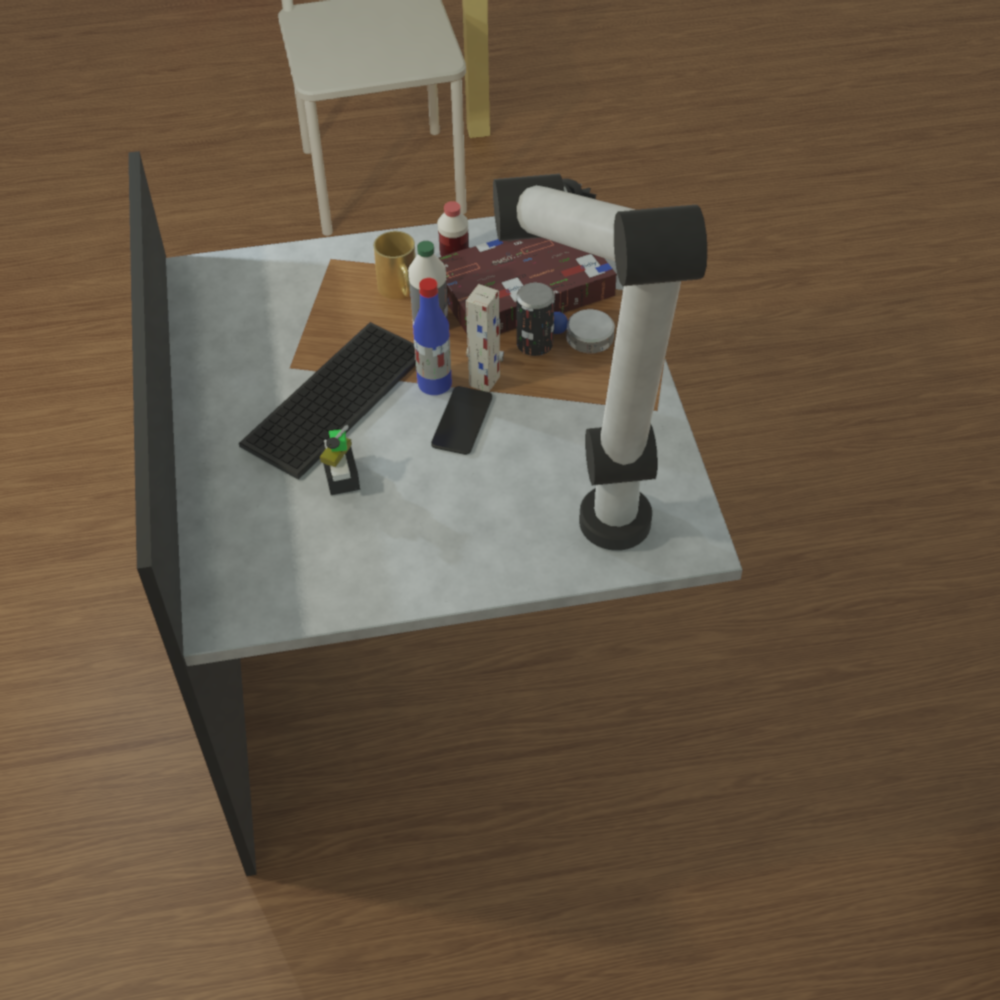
(1) So how far is the can near <590, 331> from the phone near <461, 420>, in m?
Solution: 0.3 m
(2) Give the 3D distance separating the bottle near <432, 342> and the spot at pixel <384, 269>. [m]
Solution: 0.3 m
(3) What's the z-distance of the box near <483, 337> from the camera, in m?
Solution: 2.3 m
(4) Say the depth of the spot at pixel <88, 869>. [m]
Solution: 2.7 m
(5) Guess how far the can near <590, 331> is from the lens. [m]
Solution: 2.5 m
(6) What's the range from the camera to the phone near <461, 420>, in m?
Solution: 2.4 m
